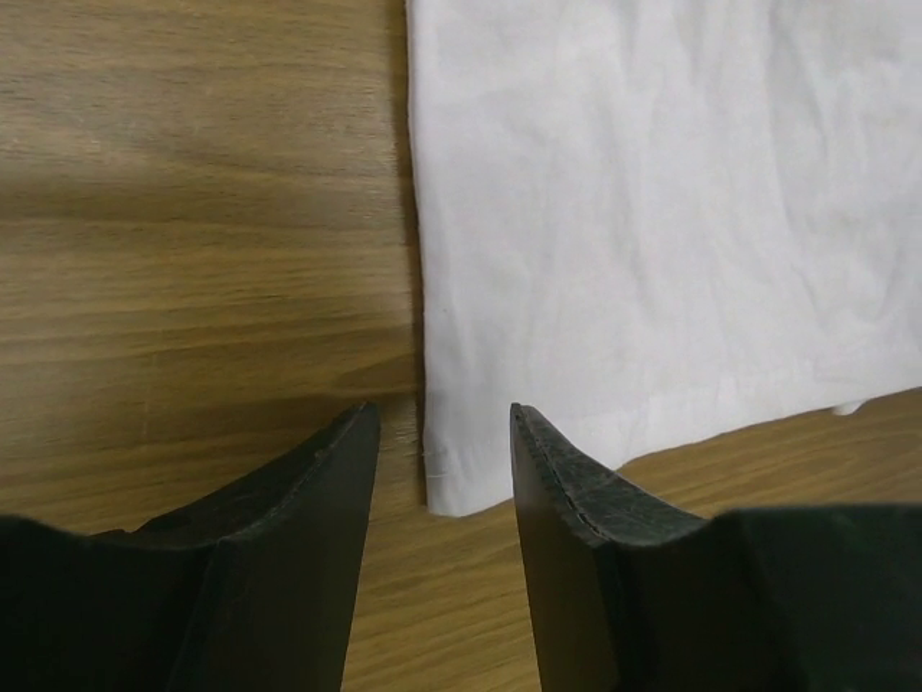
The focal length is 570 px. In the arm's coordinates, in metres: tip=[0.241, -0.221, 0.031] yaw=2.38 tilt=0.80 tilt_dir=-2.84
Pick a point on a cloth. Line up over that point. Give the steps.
Cloth: at (670, 188)
Going straight down, the gripper lands at: (415, 396)
Offset right in the image ~ 0.092 m
Offset up in the image ~ 0.061 m
Image right, in the arm's axes = (cos(yaw), sin(yaw)) = (cos(2.38), sin(2.38)) = (-0.724, 0.690)
Image up, in the arm's axes = (-sin(yaw), cos(yaw)) = (-0.690, -0.724)
Move = offset right * image right + offset up * image up = 0.092 * (-0.724, 0.690) + 0.061 * (-0.690, -0.724) = (-0.109, 0.019) m
New position = tip + move = (0.241, -0.221) + (-0.109, 0.019) = (0.132, -0.202) m
Distance to move = sqrt((-0.109)**2 + 0.019**2) = 0.111 m
Lined up already (within 0.02 m)? 0.111 >= 0.02, so no
